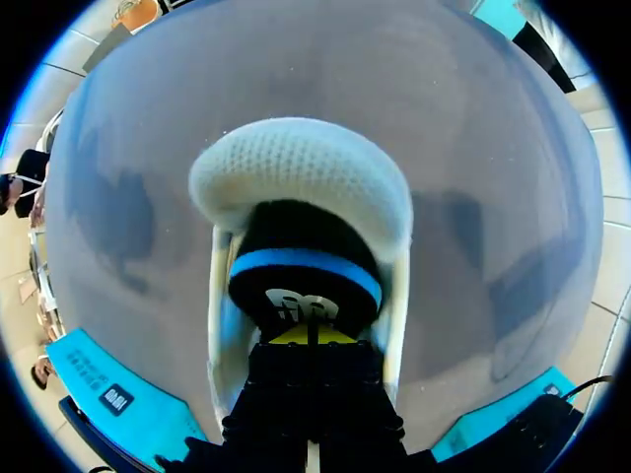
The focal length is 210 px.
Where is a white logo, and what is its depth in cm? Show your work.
Position in the image: (290, 303)
Edges: (271, 301), (336, 314)
Apparent span = √((336 - 271)² + (314 - 301)²) = 66 px
Actual span ≈ 2.9 cm
Distance = focal length × actual span / apparent span = 210 × 2.9 / 66 = 9.2 cm
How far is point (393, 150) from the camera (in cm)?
13.7
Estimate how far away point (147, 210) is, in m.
0.155
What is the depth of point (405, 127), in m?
0.134
